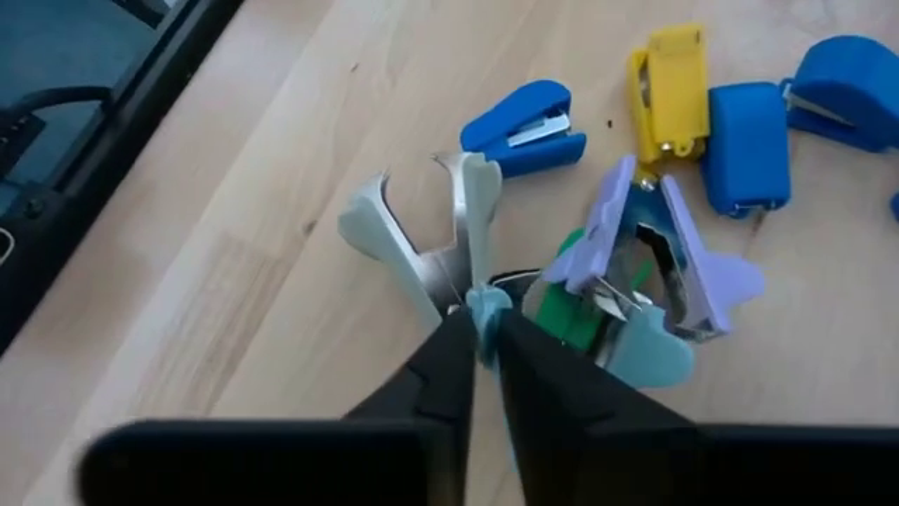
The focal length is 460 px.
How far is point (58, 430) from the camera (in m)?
0.155
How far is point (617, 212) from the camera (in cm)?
11.5
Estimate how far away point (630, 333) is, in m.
0.104
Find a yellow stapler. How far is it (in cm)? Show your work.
Position in the image: (669, 85)
Opposite edges: (662, 29), (673, 158)
Span in pixels = √((673 − 662)² + (158 − 29)²) = 129 px
True span ≈ 3.8 cm
Distance from the camera = focal length × true span / span in pixels = 460 × 3.8 / 129 = 13.6 cm
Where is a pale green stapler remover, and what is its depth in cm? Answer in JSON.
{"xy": [398, 252], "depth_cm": 12.9}
